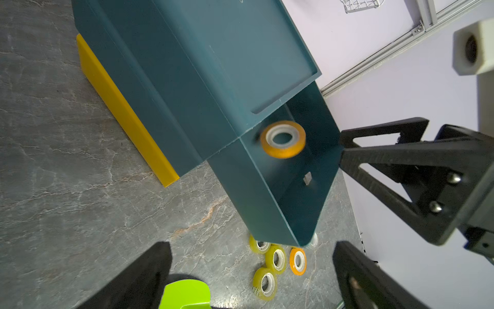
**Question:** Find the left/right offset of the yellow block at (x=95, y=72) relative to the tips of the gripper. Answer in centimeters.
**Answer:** Left by 19.7cm.

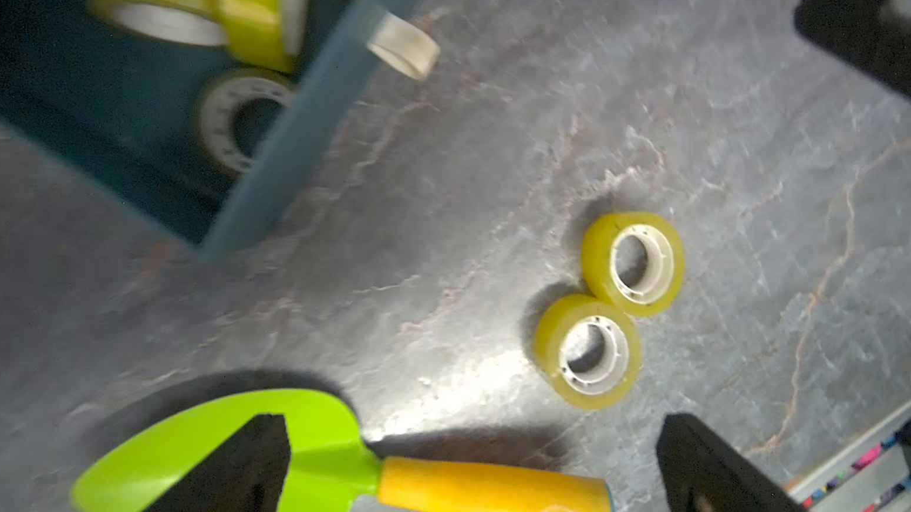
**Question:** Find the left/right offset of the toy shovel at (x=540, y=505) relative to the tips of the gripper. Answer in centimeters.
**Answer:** Right by 3.1cm.

